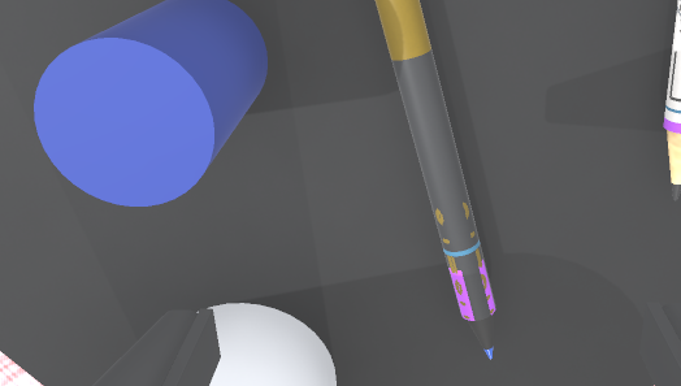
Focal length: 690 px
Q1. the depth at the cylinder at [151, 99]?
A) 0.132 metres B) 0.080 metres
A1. A) 0.132 metres

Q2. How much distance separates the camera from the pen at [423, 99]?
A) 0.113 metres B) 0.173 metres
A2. B) 0.173 metres

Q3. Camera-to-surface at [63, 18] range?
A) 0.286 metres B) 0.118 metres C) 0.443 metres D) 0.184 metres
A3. D) 0.184 metres

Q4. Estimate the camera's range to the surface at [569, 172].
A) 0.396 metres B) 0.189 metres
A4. B) 0.189 metres

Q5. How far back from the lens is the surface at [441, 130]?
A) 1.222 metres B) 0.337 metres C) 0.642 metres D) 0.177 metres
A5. D) 0.177 metres

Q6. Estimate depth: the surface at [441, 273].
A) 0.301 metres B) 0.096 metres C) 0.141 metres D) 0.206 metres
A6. D) 0.206 metres

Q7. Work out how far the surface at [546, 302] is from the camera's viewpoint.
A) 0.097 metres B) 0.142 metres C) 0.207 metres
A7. C) 0.207 metres

